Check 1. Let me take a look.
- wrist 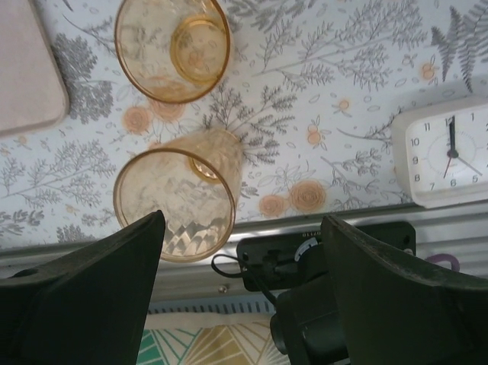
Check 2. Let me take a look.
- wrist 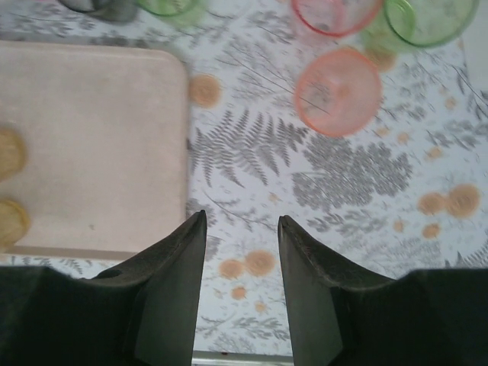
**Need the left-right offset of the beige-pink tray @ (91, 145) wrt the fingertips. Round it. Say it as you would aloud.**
left eight inches

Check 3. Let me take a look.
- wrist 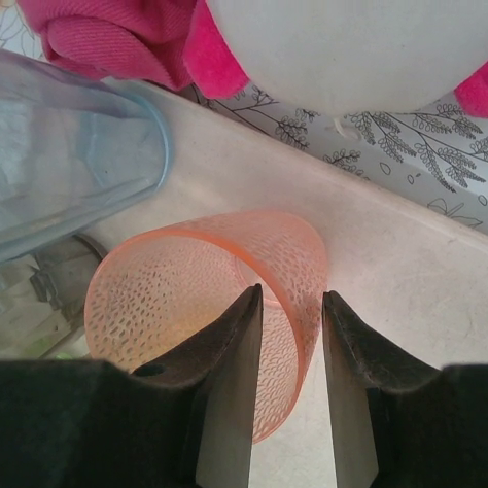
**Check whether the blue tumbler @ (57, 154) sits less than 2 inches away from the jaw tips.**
no

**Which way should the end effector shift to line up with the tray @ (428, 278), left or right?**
right

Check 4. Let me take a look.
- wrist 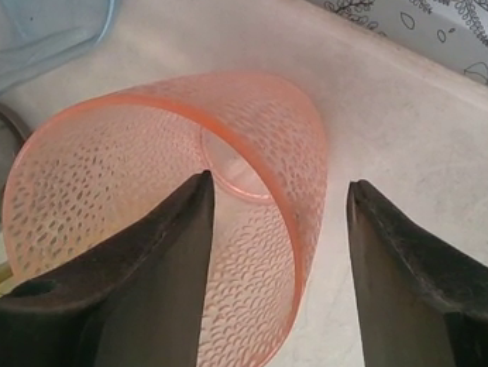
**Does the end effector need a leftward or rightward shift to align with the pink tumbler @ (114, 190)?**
left

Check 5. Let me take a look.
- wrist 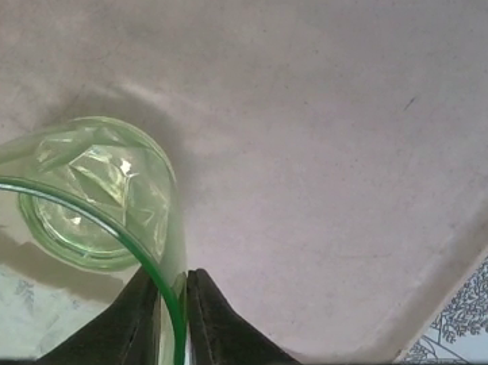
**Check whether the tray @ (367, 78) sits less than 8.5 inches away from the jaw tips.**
yes

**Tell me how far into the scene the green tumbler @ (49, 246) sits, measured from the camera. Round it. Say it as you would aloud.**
eight inches

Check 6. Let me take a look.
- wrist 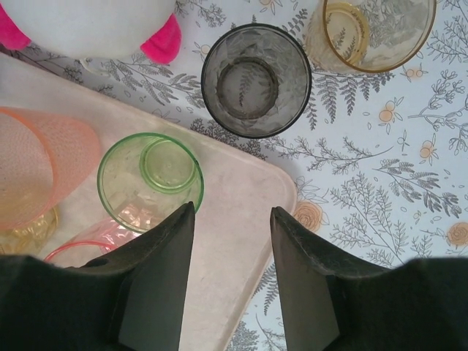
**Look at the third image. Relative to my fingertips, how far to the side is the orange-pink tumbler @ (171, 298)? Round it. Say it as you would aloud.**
left two inches

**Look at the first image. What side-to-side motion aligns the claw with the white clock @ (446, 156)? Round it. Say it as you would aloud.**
right seven inches

